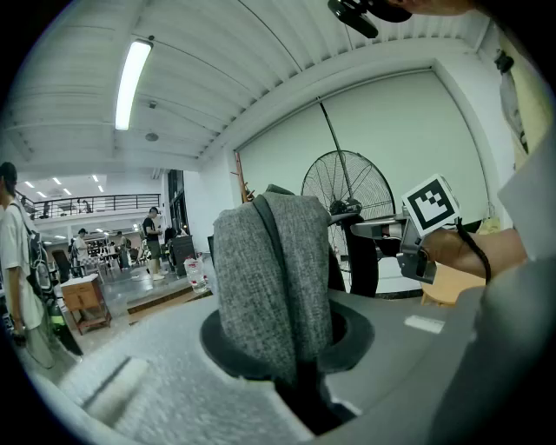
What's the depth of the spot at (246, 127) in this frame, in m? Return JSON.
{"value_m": 1.85}
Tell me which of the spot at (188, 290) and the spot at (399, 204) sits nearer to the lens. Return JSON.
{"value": "spot at (399, 204)"}
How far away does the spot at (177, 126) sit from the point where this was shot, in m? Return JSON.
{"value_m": 1.58}
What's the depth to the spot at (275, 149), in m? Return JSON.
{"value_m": 1.87}
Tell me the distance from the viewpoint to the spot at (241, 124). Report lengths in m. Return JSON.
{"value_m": 1.87}
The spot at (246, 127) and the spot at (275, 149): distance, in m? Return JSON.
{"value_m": 0.64}
